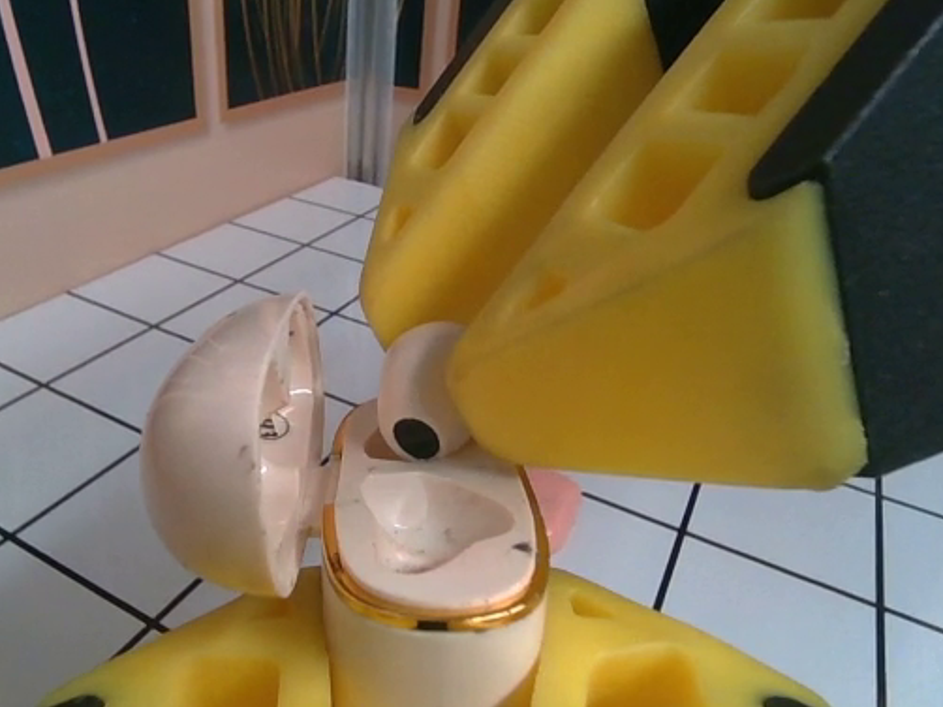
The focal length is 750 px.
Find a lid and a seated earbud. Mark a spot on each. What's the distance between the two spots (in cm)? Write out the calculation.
Lid: at (231, 435), depth ≈ 6.2 cm
Seated earbud: at (423, 427), depth ≈ 8.5 cm
Offset in the image plane ≈ 1.7 cm
Depth offset = 8.5 − 6.2 = 2.3 cm
Total distance = √(offset in the image plane² + depth offset²) = √(1.7² + 2.3²) = 2.9 cm
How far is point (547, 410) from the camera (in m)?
0.08
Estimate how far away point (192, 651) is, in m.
0.07
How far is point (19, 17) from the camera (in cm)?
50.9
